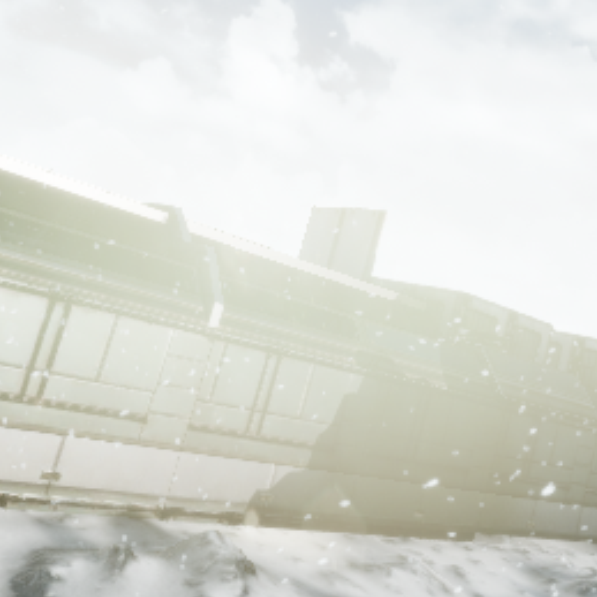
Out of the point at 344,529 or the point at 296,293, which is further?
the point at 296,293

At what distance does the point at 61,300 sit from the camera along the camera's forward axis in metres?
10.4

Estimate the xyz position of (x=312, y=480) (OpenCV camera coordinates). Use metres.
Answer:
(0.29, 3.11, 13.13)

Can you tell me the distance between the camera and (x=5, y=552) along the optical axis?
9295 mm

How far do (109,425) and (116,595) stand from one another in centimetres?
286

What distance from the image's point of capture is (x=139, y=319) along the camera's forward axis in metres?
11.0

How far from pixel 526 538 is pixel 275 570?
8.78 m

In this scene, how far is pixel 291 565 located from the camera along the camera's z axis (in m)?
11.2

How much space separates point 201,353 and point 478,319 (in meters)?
8.55

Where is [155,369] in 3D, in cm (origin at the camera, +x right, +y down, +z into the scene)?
(-207, 102, 1126)

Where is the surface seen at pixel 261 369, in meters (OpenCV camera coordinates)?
(-0.55, 1.13, 12.27)

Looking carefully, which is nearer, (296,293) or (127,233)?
(127,233)

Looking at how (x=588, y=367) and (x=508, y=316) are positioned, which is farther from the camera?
(x=588, y=367)

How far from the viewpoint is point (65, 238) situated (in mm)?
16832

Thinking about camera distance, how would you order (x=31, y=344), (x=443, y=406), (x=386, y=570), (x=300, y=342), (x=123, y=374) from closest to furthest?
1. (x=31, y=344)
2. (x=123, y=374)
3. (x=386, y=570)
4. (x=300, y=342)
5. (x=443, y=406)

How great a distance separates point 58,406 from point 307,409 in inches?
165

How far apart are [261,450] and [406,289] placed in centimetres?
784

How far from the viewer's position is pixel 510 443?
1597cm

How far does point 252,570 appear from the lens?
964cm

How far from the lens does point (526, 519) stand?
16.6 meters

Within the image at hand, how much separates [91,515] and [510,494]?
30.2 feet

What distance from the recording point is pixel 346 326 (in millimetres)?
20697

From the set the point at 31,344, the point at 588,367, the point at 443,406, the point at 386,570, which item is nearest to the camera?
the point at 31,344
